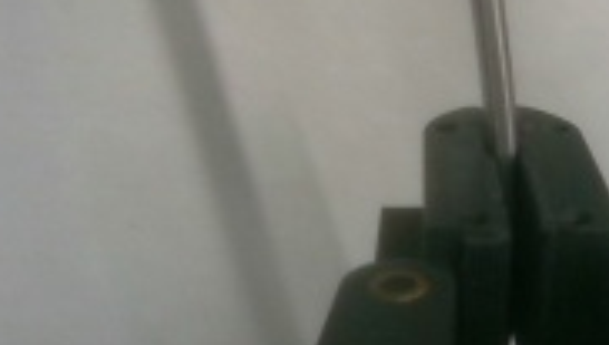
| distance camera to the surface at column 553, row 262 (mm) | 72 |
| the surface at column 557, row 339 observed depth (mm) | 75 |
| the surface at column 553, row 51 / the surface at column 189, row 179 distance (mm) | 89 |
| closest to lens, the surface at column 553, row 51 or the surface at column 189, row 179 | surface at column 189, row 179 |
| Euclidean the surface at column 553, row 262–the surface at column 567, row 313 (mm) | 6 |
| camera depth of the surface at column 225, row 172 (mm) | 140 |
